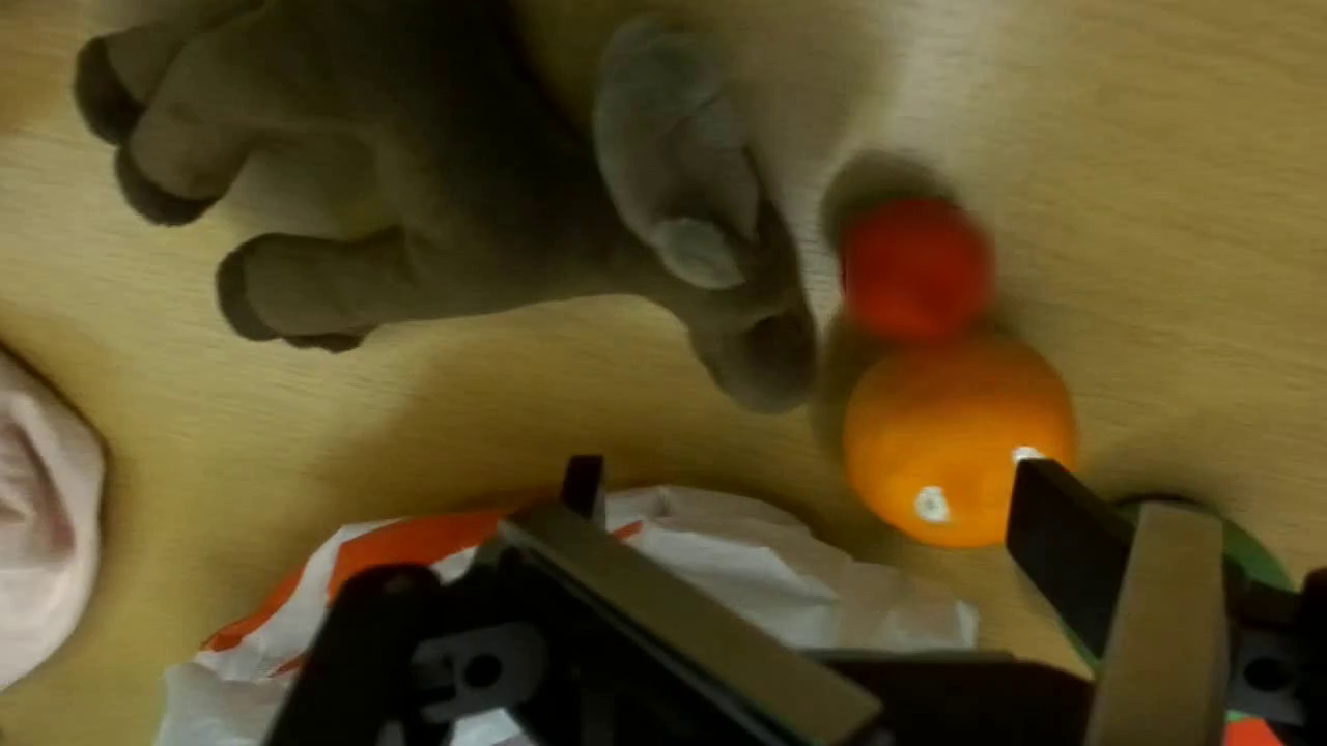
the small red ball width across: 0.044 m
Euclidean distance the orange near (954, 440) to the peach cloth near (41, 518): 0.362 m
